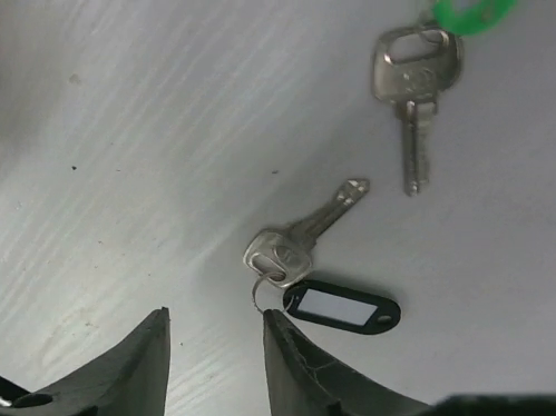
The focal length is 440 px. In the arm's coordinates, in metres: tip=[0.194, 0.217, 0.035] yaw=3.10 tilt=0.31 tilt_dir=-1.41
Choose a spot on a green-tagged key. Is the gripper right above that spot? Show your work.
Green-tagged key: pixel (469, 21)
Where the gripper would land: (222, 272)
Offset right in the picture ~ 0.067 m
Offset up in the picture ~ 0.088 m
Picture right, in the arm's axes = (cos(yaw), sin(yaw)) = (cos(3.10), sin(3.10)) = (-0.999, 0.042)
Picture up, in the arm's axes = (-sin(yaw), cos(yaw)) = (-0.042, -0.999)
Move = offset right * picture right + offset up * picture up = 0.067 * (-0.999, 0.042) + 0.088 * (-0.042, -0.999) = (-0.071, -0.085) m
New position = tip + move = (0.194, 0.217) + (-0.071, -0.085) = (0.123, 0.132) m
Distance to move = sqrt((-0.071)**2 + (-0.085)**2) = 0.111 m
Lined up (within 0.02 m)? 0.111 >= 0.02, so no
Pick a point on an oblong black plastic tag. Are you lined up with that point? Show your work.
Oblong black plastic tag: pixel (313, 300)
Where the gripper would land: (222, 272)
Offset right in the picture ~ 0.038 m
Offset up in the picture ~ -0.012 m
Picture right, in the arm's axes = (cos(yaw), sin(yaw)) = (cos(3.10), sin(3.10)) = (-0.999, 0.042)
Picture up, in the arm's axes = (-sin(yaw), cos(yaw)) = (-0.042, -0.999)
Move = offset right * picture right + offset up * picture up = 0.038 * (-0.999, 0.042) + (-0.012) * (-0.042, -0.999) = (-0.037, 0.014) m
New position = tip + move = (0.194, 0.217) + (-0.037, 0.014) = (0.157, 0.231) m
Distance to move = sqrt((-0.037)**2 + 0.014**2) = 0.040 m
Lined up (within 0.02 m)? 0.040 >= 0.02, so no
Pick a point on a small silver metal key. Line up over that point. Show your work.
Small silver metal key: pixel (409, 83)
Where the gripper would land: (222, 272)
Offset right in the picture ~ 0.056 m
Offset up in the picture ~ 0.071 m
Picture right, in the arm's axes = (cos(yaw), sin(yaw)) = (cos(3.10), sin(3.10)) = (-0.999, 0.042)
Picture up, in the arm's axes = (-sin(yaw), cos(yaw)) = (-0.042, -0.999)
Move = offset right * picture right + offset up * picture up = 0.056 * (-0.999, 0.042) + 0.071 * (-0.042, -0.999) = (-0.059, -0.069) m
New position = tip + move = (0.194, 0.217) + (-0.059, -0.069) = (0.135, 0.148) m
Distance to move = sqrt((-0.059)**2 + (-0.069)**2) = 0.091 m
Lined up to begin with (within 0.02 m)? 0.091 >= 0.02, so no
